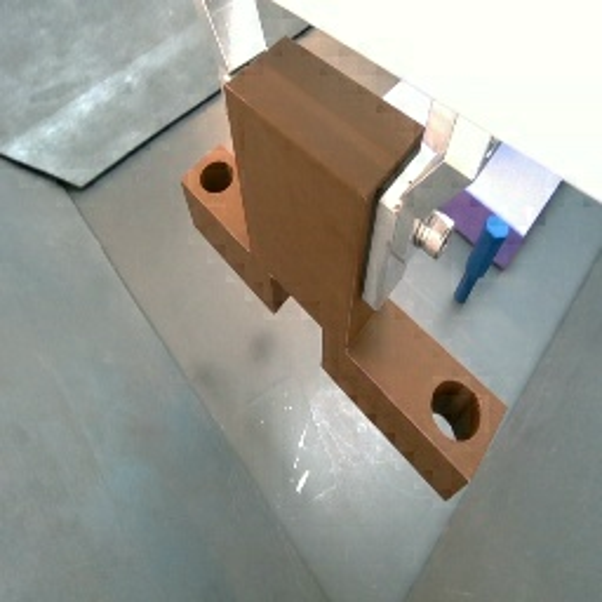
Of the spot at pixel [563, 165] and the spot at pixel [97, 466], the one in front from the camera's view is the spot at pixel [563, 165].
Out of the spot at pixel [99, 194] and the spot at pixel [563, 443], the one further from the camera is the spot at pixel [99, 194].
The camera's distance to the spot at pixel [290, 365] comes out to 41.0 cm.
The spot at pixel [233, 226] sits 19.0 cm from the camera.
